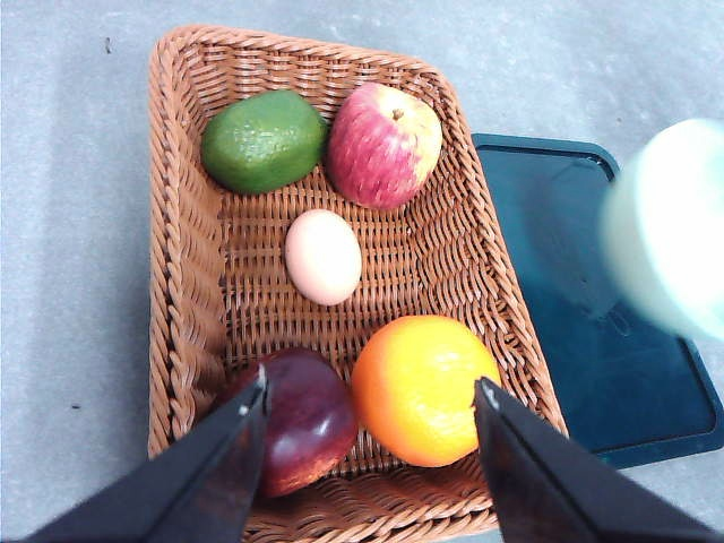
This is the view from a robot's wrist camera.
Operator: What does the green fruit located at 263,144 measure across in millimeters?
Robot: 53 mm
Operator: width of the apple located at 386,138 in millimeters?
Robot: 67 mm
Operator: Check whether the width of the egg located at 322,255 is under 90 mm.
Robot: yes
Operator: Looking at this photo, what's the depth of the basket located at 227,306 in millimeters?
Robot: 296 mm
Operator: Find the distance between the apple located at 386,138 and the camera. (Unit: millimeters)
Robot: 302 mm
